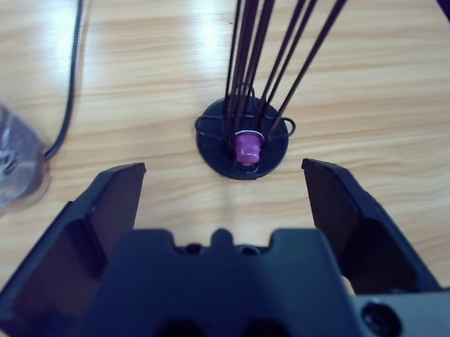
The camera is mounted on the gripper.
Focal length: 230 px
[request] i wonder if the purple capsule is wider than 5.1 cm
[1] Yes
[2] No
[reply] 2
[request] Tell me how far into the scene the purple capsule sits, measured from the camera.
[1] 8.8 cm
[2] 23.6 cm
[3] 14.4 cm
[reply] 2
